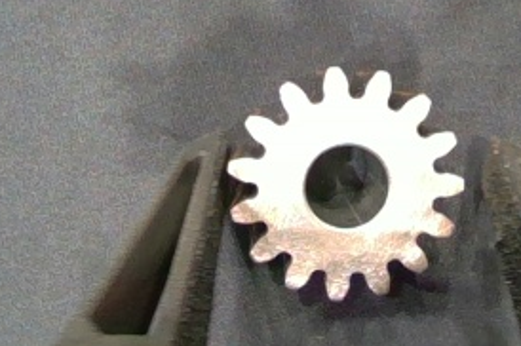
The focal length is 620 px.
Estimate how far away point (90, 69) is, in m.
0.128
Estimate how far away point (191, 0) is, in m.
0.127
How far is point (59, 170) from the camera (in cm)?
13.1
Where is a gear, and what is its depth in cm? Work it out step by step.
Position in the image: (345, 122)
Edge pixels: (341, 70), (350, 277)
Apparent span = sqrt((350 - 341)**2 + (277 - 70)**2) = 207 px
Physical span ~ 3.7 cm
Distance from the camera = focal length * physical span / apparent span = 620 * 3.7 / 207 = 11.1 cm
